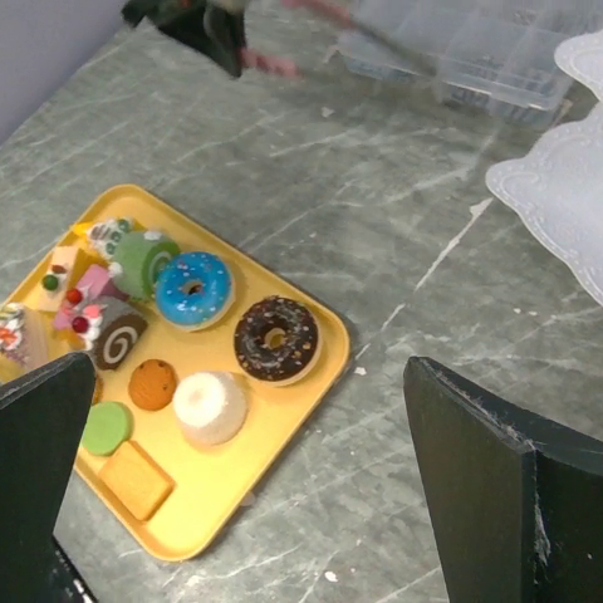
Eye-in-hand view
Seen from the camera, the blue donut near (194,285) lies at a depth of 18 in.
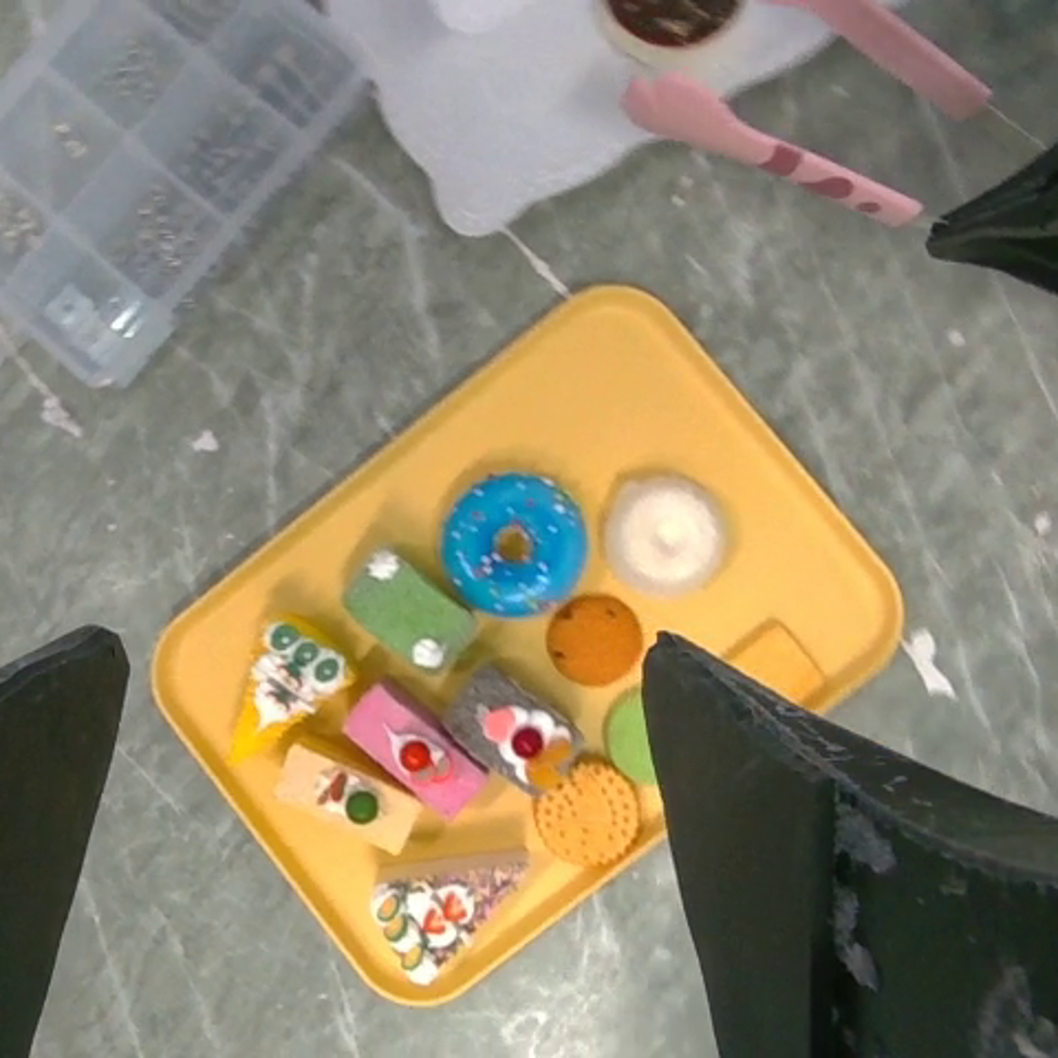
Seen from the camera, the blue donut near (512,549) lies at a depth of 18 in.
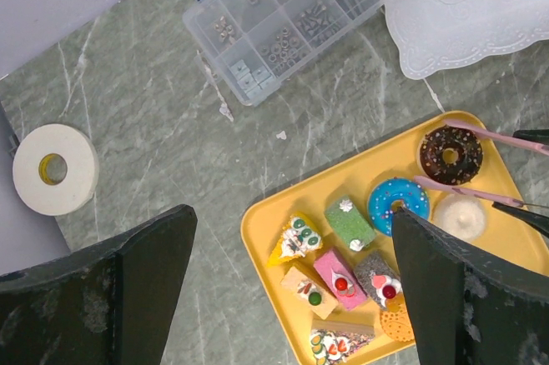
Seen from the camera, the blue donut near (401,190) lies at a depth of 16 in.
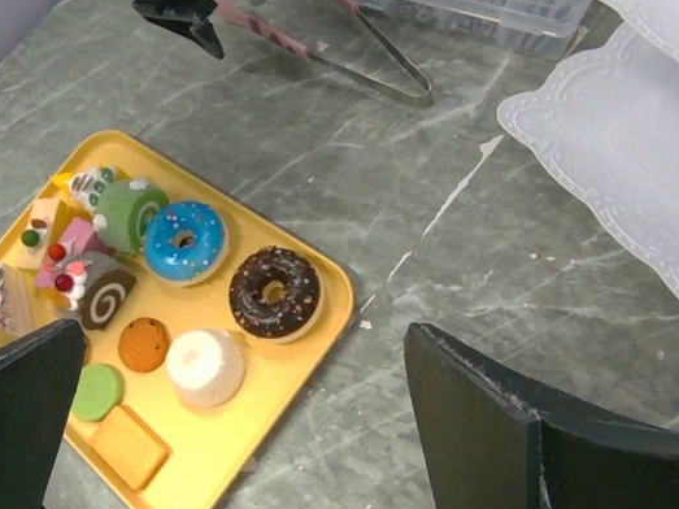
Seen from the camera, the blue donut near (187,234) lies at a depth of 18 in.
